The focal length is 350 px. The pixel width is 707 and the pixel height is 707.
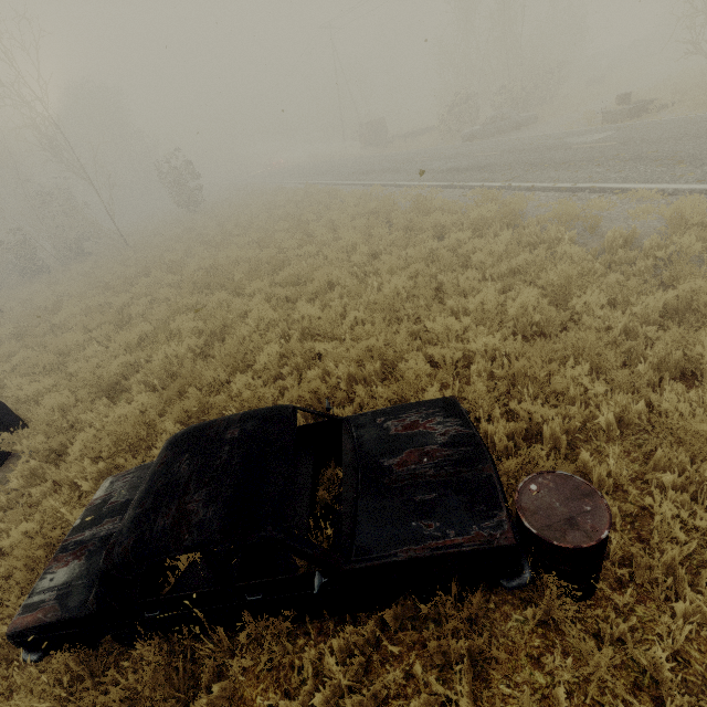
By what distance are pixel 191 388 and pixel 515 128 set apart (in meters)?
24.3

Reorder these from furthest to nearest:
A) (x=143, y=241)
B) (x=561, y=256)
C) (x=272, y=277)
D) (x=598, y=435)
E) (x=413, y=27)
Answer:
1. (x=413, y=27)
2. (x=143, y=241)
3. (x=272, y=277)
4. (x=561, y=256)
5. (x=598, y=435)

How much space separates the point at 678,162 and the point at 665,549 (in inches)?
400

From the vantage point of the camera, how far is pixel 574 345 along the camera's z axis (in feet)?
14.5

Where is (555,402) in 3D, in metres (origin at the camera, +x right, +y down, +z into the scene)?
(2.23, 0.54, 3.92)

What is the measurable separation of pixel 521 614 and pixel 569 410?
223 cm

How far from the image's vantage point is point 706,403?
3.53m

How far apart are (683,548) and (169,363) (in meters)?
7.92

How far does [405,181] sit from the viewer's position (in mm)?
16594

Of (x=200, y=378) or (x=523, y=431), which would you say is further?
(x=200, y=378)

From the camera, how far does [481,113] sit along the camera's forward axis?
32.7 metres

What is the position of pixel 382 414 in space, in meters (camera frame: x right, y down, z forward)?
(0.30, 0.63, 3.65)

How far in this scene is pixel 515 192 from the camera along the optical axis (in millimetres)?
10828

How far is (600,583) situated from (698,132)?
44.2 ft

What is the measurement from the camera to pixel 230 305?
9.45 m

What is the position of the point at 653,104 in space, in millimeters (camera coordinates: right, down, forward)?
(12282, -10201, 14477)

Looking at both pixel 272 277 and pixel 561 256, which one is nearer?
pixel 561 256

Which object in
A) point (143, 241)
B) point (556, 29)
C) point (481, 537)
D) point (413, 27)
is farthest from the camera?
point (413, 27)

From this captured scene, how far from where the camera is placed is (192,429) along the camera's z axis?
3490 millimetres

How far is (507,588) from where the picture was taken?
2510 mm

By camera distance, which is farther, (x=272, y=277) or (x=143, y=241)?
(x=143, y=241)
